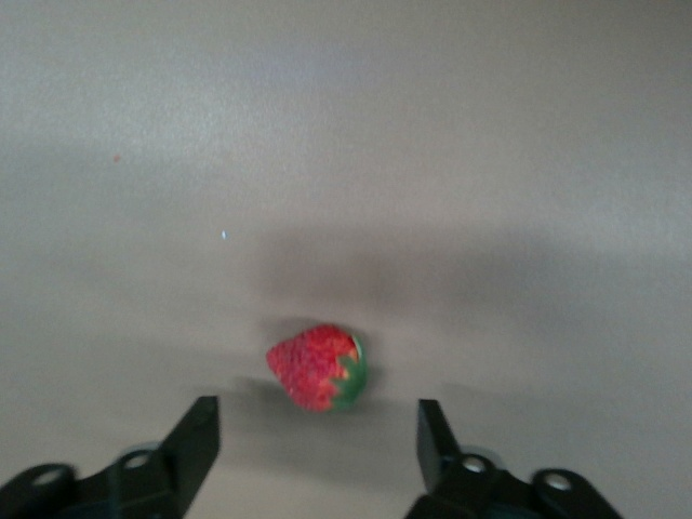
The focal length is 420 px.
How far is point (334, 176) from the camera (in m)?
0.16
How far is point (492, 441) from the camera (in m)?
0.17
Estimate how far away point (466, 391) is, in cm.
17.2
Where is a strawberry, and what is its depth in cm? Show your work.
Pixel: (318, 364)
Edge pixels: (284, 389), (363, 351)
Size in the image = √((363 − 284)² + (389 − 351)²) = 88 px
Actual size ≈ 3.2 cm
Distance = focal length × actual size ÷ size in the image = 420 × 3.2 ÷ 88 = 15.3 cm
